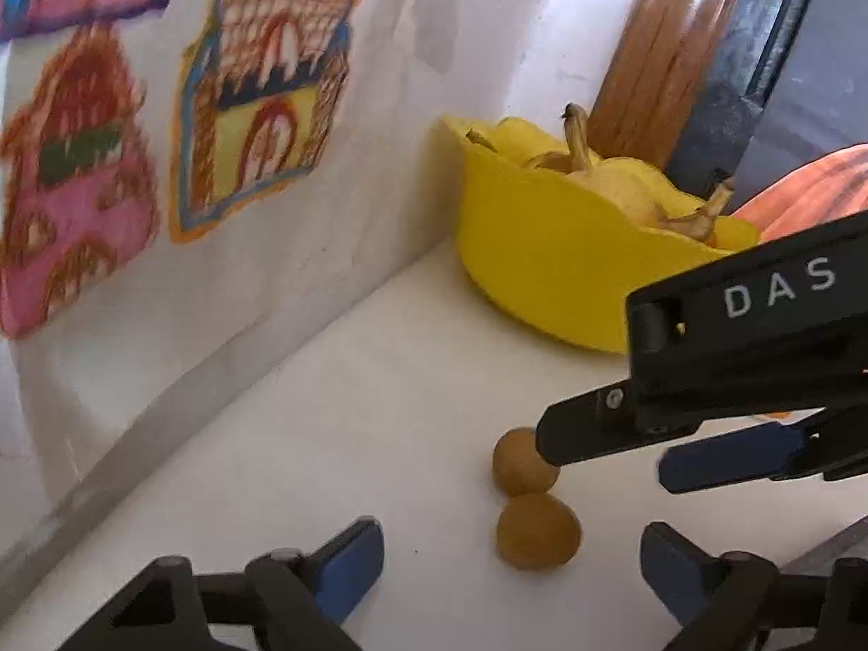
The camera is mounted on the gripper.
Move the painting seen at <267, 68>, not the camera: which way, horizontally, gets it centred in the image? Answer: right
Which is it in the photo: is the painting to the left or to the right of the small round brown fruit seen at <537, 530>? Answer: left
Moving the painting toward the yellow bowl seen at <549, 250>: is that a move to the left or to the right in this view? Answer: right
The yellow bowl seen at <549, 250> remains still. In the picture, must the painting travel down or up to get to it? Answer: down
